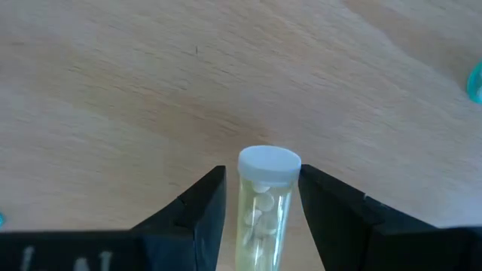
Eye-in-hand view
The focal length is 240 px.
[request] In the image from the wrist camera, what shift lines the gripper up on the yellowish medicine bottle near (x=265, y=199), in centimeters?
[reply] Move 0.0 cm to the right and 0.9 cm down to align with the yellowish medicine bottle near (x=265, y=199).
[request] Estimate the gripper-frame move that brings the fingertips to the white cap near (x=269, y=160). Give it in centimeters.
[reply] I'd say 0.2 cm to the right, 0.8 cm up and 0.1 cm forward.
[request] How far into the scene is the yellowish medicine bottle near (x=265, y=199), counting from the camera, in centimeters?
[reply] I'd say 10.8 cm.
